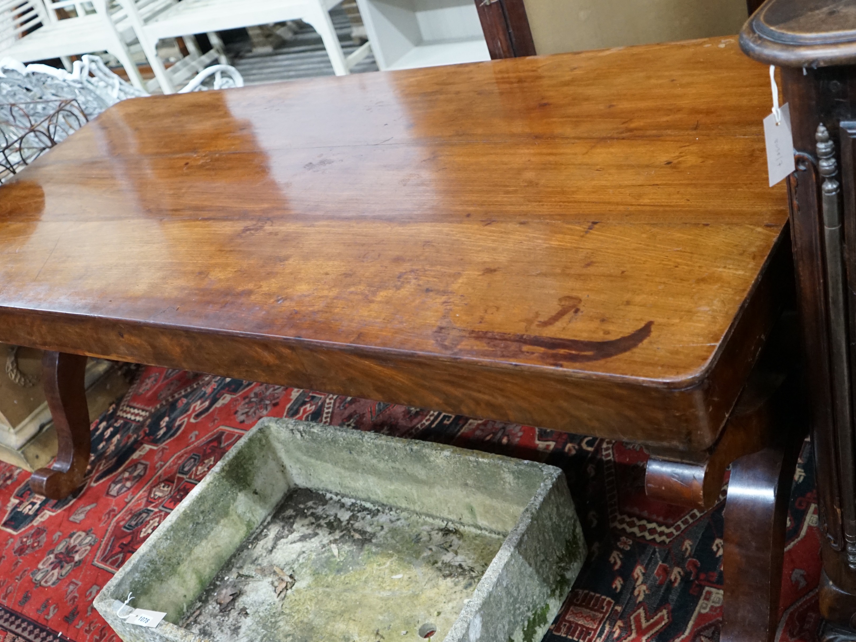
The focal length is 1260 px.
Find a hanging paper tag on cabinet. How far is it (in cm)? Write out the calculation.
Pixel: (778, 137)
Endpoints: (774, 67), (780, 180)
Apparent size = √((780 - 774)² + (180 - 67)²) = 113 px
Actual size ≈ 15.5 cm
Distance from the camera = focal length · actual size / apparent size = 1260 · 15.5 / 113 = 172.8 cm
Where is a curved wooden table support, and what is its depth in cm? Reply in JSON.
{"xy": [750, 584], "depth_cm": 220.2}
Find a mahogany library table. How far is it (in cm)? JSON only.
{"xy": [426, 266], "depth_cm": 212.8}
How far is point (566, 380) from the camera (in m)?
1.84
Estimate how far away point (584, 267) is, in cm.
198.4
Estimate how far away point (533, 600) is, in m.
2.44
